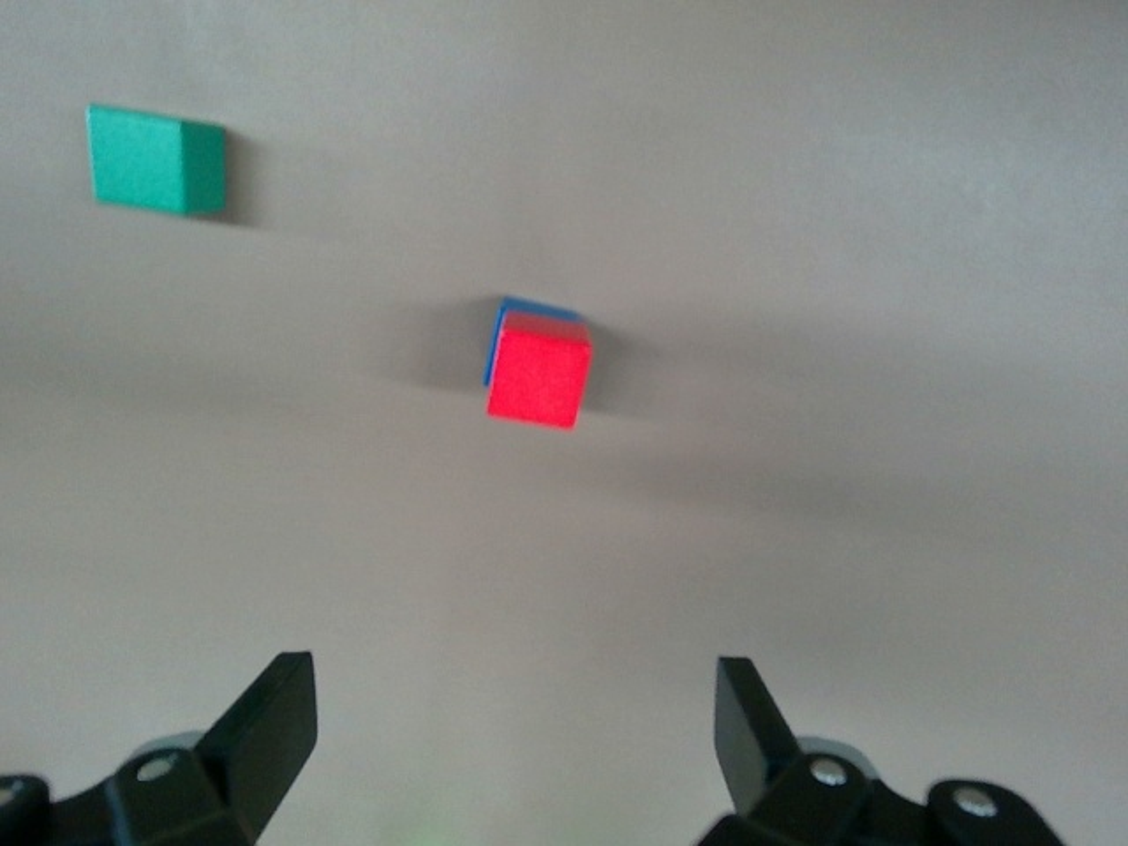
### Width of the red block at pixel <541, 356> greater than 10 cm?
no

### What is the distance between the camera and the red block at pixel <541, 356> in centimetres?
36.0 cm

